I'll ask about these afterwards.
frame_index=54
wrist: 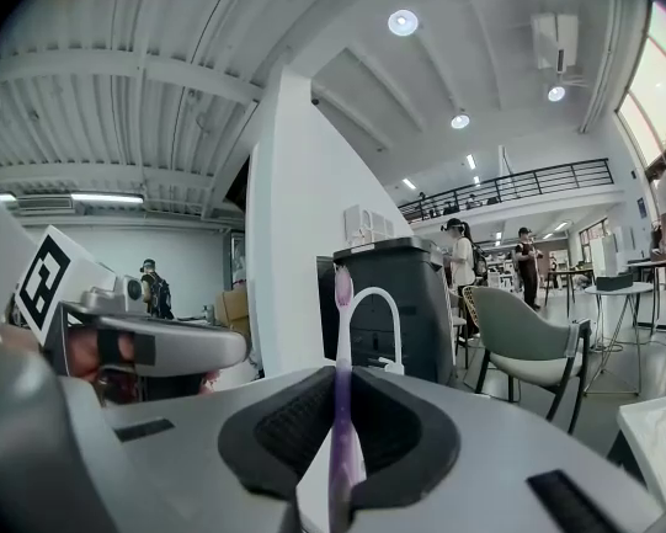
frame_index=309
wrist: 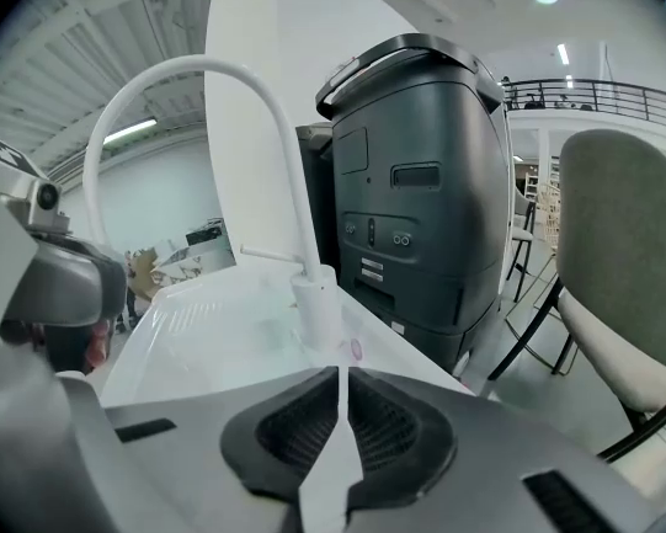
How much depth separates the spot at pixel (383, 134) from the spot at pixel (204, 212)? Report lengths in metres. 2.57 metres.
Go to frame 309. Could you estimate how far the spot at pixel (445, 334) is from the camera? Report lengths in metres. 0.46 metres.
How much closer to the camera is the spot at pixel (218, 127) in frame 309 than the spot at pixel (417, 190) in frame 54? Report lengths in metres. 5.52 metres.
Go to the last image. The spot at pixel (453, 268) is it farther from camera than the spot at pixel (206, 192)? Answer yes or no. No.
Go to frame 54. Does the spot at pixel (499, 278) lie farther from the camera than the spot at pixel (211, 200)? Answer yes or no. Yes.
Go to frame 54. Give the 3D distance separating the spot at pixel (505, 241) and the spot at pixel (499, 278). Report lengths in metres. 1.38 metres.
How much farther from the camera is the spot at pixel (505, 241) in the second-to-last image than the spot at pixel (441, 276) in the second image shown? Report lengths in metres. 3.85 metres.
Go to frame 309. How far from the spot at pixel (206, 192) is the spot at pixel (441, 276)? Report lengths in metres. 3.81 metres.
